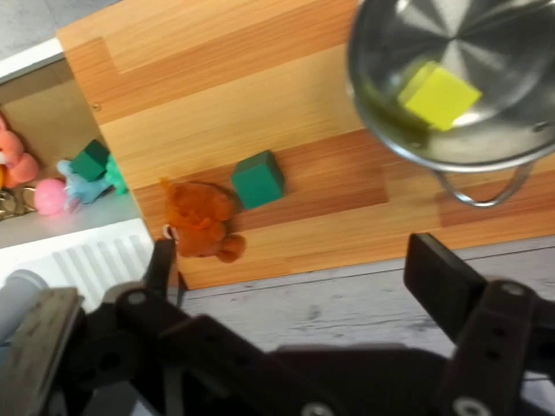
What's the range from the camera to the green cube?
11.6 in or so.
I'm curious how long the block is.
That's around 1.6 in.
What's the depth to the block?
About 9.5 in from the camera.
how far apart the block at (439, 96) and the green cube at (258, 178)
Somewhere around 4.8 in.
